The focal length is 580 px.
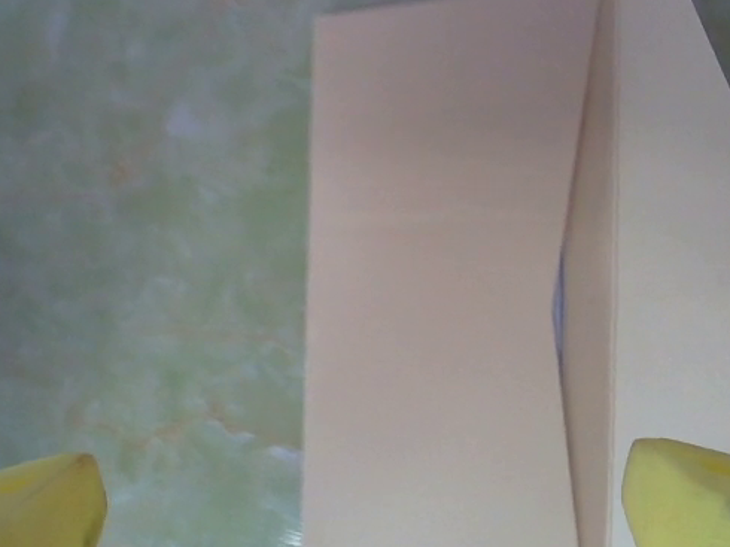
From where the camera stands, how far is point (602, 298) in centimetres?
19.0

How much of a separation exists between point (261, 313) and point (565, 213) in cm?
12.4

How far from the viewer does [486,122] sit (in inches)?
7.99

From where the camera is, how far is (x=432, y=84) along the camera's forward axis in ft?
0.69

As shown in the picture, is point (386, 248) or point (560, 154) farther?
point (386, 248)

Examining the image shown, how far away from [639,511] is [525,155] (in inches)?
5.16

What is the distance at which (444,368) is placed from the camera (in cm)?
21.0

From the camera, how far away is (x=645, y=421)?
0.609 ft

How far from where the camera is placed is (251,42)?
0.787ft

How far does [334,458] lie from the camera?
0.23m

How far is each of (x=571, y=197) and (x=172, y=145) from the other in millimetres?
171

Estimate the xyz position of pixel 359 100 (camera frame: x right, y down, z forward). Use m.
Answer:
(-0.002, -0.067, 0.221)

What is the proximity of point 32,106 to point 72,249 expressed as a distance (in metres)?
0.08

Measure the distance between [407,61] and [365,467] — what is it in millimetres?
153

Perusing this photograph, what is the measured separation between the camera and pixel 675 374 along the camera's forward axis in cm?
18.2

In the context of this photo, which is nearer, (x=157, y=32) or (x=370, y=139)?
(x=370, y=139)

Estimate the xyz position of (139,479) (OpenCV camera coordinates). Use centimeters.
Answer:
(-10.3, 9.4, 26.6)

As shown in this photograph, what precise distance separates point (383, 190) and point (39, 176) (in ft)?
0.62

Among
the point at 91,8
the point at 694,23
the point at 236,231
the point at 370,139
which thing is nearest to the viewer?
the point at 694,23

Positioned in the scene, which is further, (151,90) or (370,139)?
(151,90)

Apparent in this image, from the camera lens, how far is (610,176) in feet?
0.62

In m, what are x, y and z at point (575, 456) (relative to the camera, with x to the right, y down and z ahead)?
(0.069, 0.060, 0.194)

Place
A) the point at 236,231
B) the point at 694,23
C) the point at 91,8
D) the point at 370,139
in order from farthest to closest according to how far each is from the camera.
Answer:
the point at 91,8, the point at 236,231, the point at 370,139, the point at 694,23
